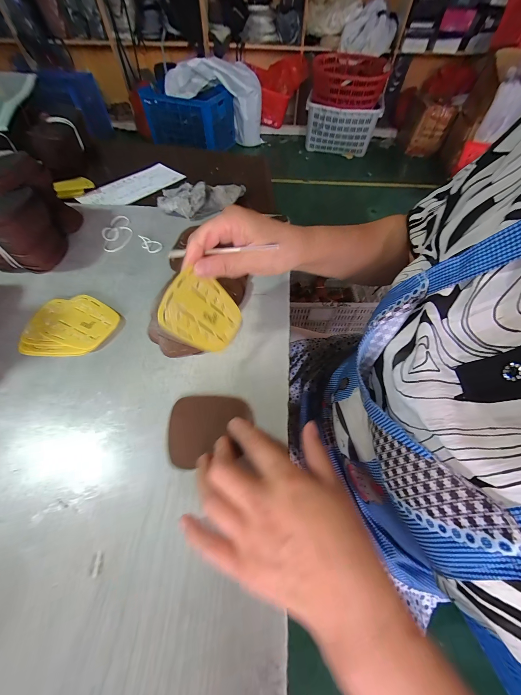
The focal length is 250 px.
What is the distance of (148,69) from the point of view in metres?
1.84

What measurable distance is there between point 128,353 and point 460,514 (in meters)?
0.34

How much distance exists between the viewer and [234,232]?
9.27 inches

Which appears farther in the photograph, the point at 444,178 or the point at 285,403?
the point at 444,178

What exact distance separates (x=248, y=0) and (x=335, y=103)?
32.22 inches

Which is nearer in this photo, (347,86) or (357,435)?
(357,435)

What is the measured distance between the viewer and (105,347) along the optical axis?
0.30m

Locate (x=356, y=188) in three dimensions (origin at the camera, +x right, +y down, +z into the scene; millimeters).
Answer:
(784, -1302, 2031)

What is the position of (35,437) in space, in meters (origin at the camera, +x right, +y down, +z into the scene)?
(-0.226, 0.090, 0.250)

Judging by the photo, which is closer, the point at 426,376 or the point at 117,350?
the point at 426,376

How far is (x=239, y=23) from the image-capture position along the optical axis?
1659 mm

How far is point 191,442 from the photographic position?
0.25m

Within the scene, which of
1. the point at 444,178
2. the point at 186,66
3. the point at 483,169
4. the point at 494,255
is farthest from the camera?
the point at 444,178

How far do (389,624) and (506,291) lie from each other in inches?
8.70

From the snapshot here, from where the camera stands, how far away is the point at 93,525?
211 millimetres

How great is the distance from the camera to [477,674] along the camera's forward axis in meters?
0.28

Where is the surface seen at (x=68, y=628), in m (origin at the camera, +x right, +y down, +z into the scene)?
(-0.139, 0.203, 0.179)

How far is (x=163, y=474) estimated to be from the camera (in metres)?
0.23

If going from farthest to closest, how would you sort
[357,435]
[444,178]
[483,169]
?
[444,178]
[357,435]
[483,169]

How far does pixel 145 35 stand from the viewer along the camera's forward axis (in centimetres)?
164.7

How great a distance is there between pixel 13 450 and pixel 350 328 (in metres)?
1.11

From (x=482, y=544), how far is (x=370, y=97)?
8.669 feet

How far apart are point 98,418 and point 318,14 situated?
2699 millimetres
